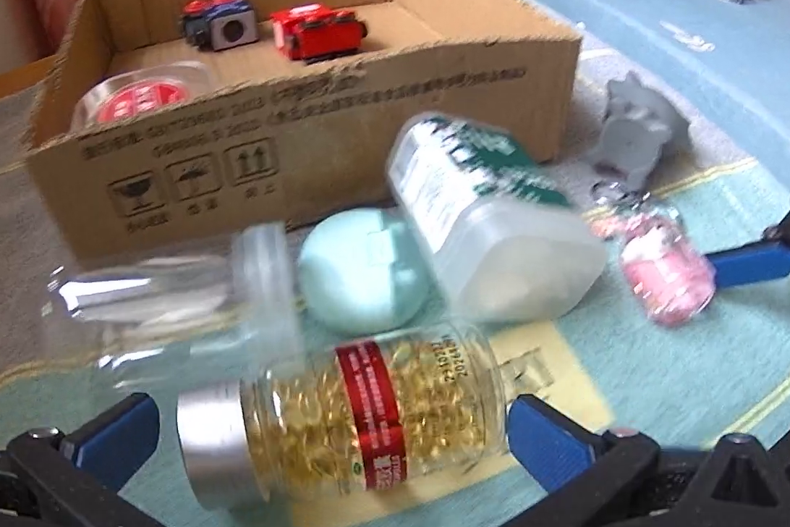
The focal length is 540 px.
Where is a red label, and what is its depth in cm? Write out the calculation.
Position in the image: (361, 361)
Opposite edges: (354, 419), (398, 409)
Size in the image = sqrt((398 - 354)^2 + (419 - 409)^2) = 45 px
Actual size: about 1.2 cm
Distance from the camera = focal length * actual size / size in the image = 540 * 1.2 / 45 = 14.4 cm
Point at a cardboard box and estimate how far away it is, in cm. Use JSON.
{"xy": [293, 142], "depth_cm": 21.5}
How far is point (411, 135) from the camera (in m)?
0.217
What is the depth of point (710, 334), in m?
0.196
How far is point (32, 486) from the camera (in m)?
0.076
